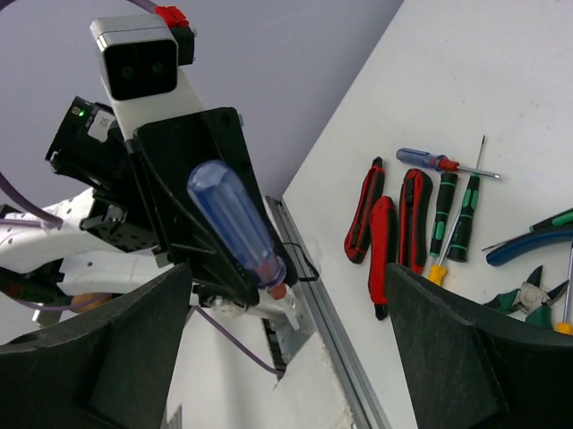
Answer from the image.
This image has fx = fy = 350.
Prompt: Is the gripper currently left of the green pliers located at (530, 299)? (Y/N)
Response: Y.

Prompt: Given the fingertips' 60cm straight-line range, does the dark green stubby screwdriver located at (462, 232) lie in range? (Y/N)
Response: Y.

